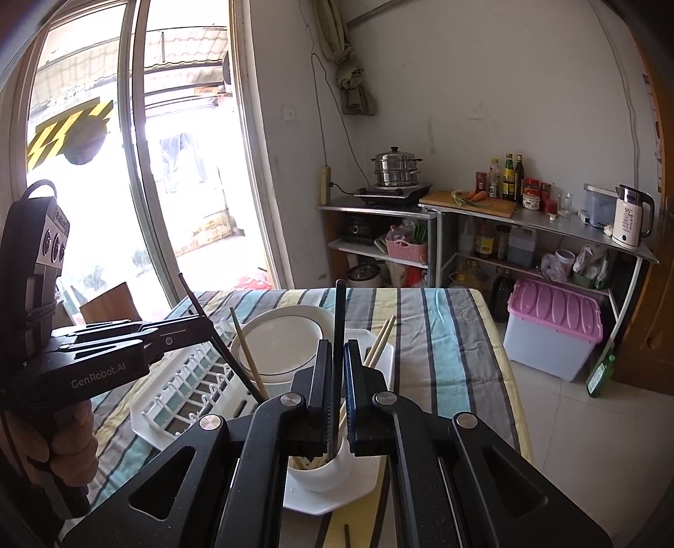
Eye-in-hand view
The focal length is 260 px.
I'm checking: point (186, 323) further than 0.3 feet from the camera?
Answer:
yes
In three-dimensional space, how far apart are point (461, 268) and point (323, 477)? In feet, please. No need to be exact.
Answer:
5
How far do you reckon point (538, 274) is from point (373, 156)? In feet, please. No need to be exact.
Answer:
4
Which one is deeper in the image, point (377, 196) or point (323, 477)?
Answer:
point (377, 196)
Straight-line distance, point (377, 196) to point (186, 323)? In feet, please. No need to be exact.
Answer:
4
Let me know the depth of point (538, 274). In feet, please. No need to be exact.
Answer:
3
